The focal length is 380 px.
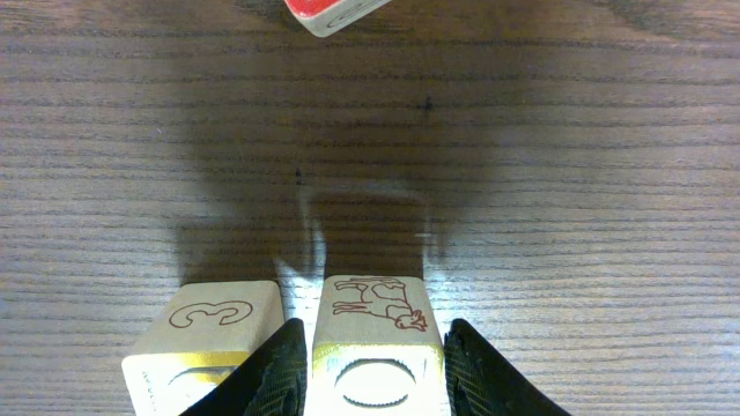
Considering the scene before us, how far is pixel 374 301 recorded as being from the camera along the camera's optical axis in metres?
0.10

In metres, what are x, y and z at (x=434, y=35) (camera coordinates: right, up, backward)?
(0.015, 0.042, -0.090)

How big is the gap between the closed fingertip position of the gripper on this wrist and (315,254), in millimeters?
29

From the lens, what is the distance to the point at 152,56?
89mm

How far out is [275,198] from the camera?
10.2 centimetres

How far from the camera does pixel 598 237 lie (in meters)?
0.11

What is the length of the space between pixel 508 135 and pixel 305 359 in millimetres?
80

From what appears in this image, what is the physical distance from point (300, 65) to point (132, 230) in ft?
0.21

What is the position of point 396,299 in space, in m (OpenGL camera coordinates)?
(0.006, -0.024, -0.098)

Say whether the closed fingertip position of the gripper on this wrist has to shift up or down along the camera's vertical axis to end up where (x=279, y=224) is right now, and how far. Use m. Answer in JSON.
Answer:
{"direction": "up", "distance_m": 0.029}

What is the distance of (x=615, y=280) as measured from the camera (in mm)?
115

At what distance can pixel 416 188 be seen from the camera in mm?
103

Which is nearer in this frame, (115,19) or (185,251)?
(115,19)

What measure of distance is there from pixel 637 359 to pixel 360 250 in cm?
10.4

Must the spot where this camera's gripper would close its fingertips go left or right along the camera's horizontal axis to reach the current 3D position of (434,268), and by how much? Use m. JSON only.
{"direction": "right", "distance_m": 0.019}

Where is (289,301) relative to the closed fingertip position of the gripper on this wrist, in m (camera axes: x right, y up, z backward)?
(-0.024, 0.006, -0.018)

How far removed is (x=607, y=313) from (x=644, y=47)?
0.08m

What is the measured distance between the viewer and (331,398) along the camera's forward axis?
8.5cm

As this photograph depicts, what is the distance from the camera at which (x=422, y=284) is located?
0.11 metres

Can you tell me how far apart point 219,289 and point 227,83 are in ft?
0.18

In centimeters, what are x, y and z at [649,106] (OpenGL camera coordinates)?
(7.3, 2.7, -9.8)

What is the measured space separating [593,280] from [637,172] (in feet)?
0.11

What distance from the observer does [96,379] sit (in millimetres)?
120
